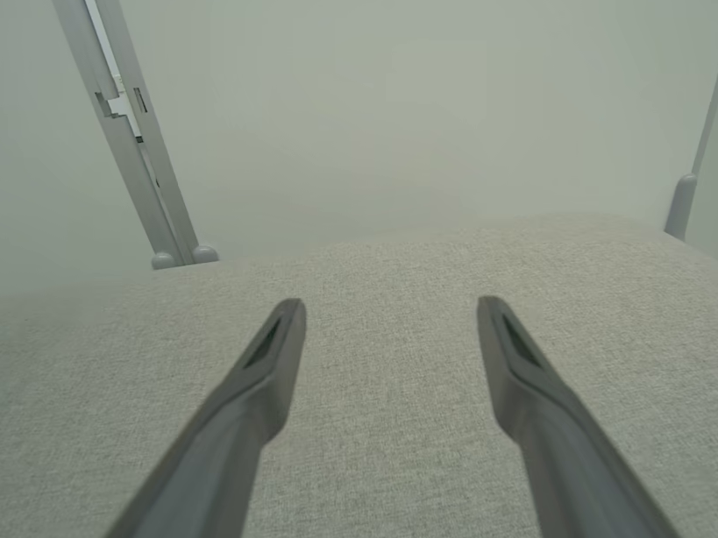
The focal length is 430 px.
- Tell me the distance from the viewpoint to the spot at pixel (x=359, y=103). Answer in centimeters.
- Roughly 68.1 cm.
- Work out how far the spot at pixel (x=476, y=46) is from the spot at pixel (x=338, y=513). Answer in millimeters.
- Roughly 678 mm.
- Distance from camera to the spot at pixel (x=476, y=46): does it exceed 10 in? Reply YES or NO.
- YES.
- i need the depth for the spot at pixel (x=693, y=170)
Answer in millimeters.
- Roughly 802 mm.
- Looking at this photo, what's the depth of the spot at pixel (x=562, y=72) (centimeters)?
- Roughly 69.2 cm.
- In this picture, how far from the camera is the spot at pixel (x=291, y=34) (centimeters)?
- Roughly 62.3 cm.
